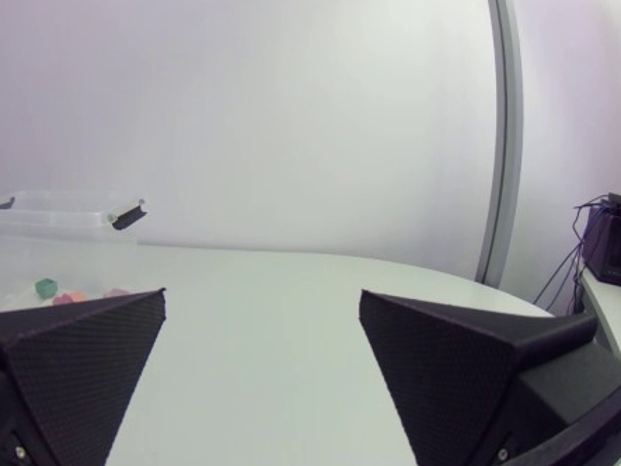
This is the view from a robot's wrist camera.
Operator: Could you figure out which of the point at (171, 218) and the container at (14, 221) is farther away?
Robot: point at (171, 218)
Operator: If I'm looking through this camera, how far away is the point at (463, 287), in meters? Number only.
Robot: 0.645
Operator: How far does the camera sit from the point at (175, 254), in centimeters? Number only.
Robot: 70.5
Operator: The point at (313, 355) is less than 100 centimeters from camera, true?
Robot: yep
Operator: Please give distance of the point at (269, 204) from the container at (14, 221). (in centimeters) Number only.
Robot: 57.9
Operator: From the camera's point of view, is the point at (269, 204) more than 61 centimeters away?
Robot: yep
